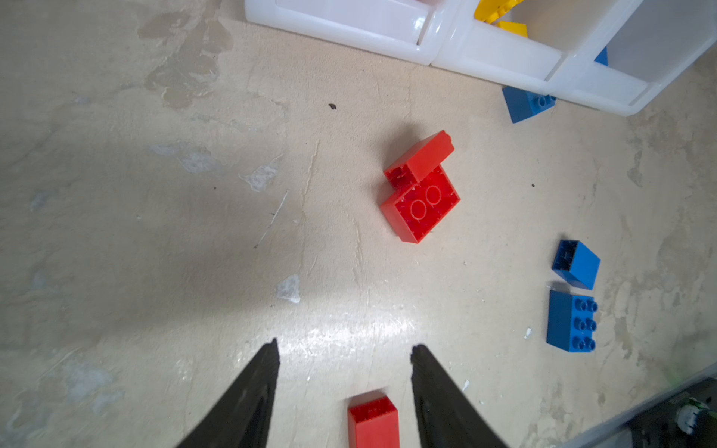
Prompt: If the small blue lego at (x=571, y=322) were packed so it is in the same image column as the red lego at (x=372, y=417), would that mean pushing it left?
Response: yes

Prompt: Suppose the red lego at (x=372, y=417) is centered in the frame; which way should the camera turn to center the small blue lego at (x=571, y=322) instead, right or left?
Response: right

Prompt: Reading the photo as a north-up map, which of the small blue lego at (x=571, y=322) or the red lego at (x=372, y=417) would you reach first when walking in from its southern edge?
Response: the red lego

